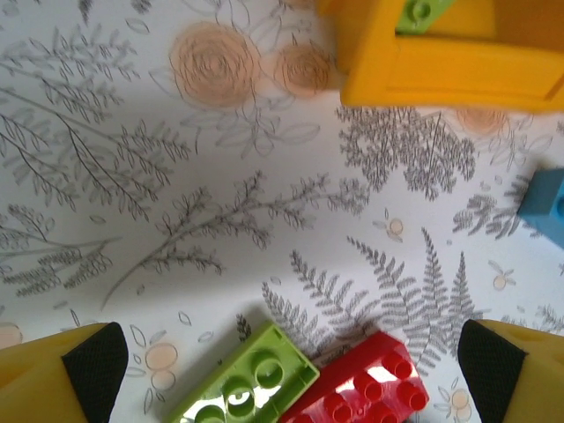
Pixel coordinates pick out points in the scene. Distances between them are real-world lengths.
Distance, pixel <150, 374> to pixel <314, 200>?
10.4 centimeters
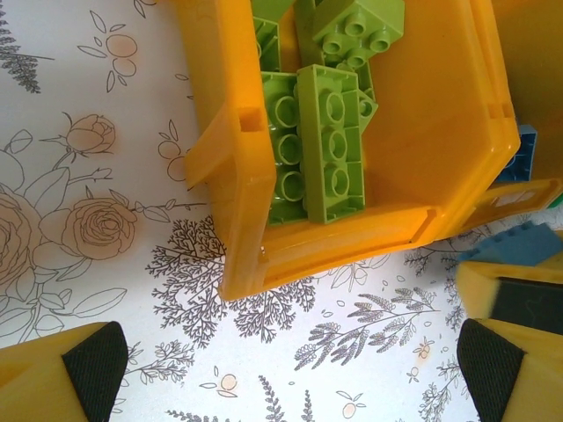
Distance, pixel <349, 124> to pixel <523, 354>?
11.5 centimeters
